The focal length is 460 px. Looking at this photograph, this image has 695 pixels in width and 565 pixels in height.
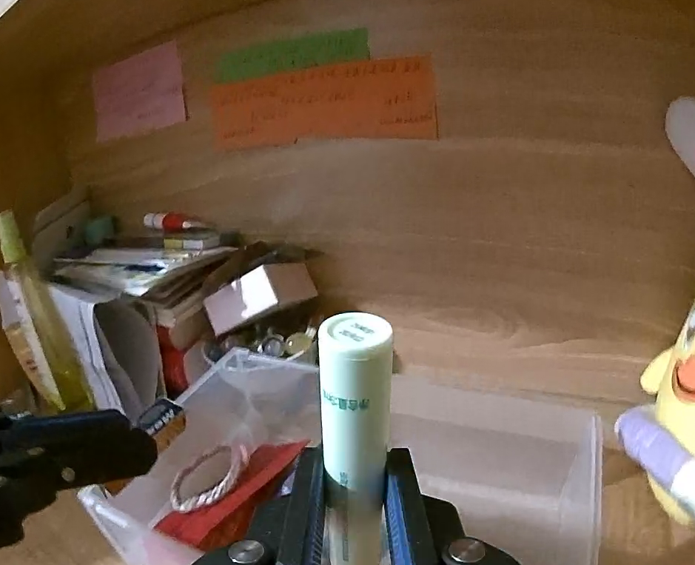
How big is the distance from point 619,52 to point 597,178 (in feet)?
0.317

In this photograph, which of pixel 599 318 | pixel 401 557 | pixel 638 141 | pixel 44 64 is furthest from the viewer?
pixel 44 64

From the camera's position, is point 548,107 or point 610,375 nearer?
point 548,107

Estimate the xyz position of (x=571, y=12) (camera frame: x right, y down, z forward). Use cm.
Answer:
(15.1, -19.5, 25.1)

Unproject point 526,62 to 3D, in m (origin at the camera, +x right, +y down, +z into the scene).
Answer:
(0.124, -0.160, 0.281)

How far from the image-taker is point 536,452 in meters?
0.259

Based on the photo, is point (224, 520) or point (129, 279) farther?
point (129, 279)

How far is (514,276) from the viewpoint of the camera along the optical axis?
34.6 centimetres

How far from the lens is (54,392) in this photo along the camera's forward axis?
37.4 centimetres

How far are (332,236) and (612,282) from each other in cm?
23.7

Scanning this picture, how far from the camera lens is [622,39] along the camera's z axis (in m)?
0.243

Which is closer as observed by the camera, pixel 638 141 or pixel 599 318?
pixel 638 141

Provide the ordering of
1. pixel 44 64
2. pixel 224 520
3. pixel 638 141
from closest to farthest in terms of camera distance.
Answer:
1. pixel 224 520
2. pixel 638 141
3. pixel 44 64

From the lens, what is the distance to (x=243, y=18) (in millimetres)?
350

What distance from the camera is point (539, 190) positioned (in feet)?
1.029

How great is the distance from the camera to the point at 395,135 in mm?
344

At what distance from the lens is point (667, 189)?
26.7cm

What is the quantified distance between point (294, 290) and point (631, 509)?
1.038 ft

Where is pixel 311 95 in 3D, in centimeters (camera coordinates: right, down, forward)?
(-3.0, -15.6, 35.8)

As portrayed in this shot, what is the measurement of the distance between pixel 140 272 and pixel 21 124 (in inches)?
12.30

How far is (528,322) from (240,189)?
11.17 inches

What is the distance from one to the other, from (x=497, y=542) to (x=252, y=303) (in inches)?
10.12

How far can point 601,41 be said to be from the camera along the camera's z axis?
251 millimetres
